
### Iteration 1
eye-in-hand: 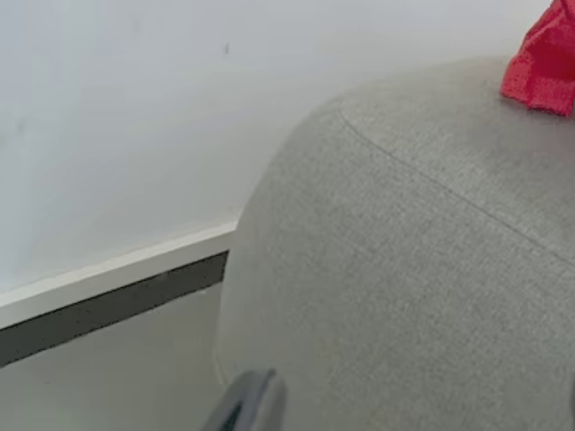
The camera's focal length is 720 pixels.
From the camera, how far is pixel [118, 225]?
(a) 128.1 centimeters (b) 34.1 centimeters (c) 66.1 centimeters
c
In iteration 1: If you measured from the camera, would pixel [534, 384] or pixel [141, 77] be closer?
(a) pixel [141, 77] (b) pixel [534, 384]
b
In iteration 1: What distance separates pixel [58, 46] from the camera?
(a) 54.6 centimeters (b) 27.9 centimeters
a

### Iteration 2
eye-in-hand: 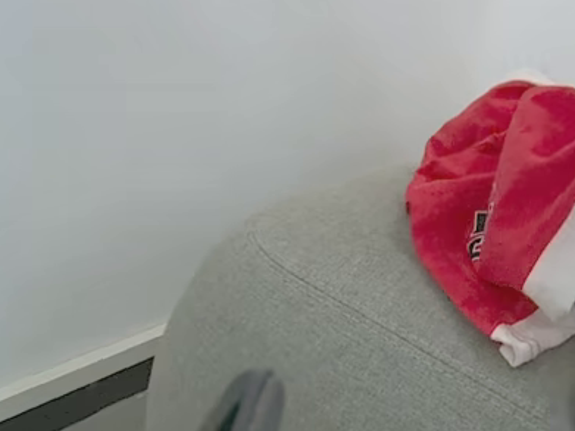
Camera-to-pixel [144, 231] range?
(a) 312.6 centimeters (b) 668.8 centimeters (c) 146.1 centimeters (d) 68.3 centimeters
d

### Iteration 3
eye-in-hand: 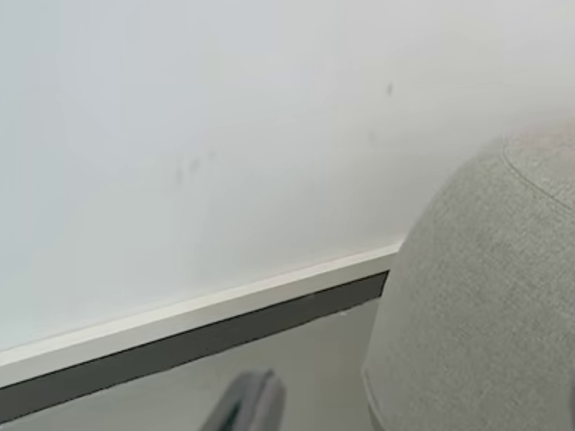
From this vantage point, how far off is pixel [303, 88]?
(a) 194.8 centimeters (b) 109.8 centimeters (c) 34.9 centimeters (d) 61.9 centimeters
d

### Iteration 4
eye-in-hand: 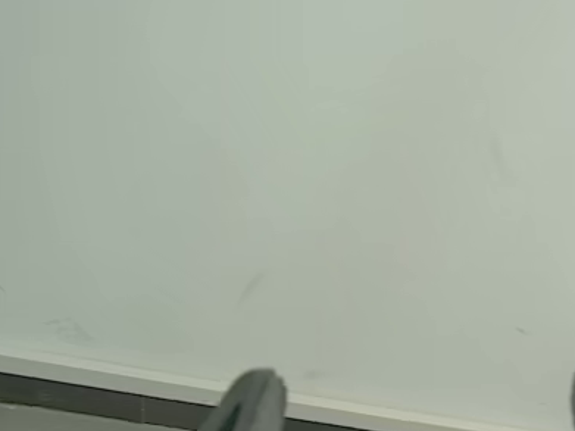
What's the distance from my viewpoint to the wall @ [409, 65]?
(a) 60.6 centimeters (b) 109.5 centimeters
a
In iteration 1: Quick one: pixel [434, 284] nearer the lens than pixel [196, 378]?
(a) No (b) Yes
b
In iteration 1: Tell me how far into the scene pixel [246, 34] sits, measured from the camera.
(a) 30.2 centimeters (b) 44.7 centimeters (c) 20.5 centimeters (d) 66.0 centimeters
d
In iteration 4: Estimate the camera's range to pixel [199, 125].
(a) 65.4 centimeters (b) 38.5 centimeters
a
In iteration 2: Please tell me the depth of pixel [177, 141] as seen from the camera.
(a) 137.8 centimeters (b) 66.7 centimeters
b
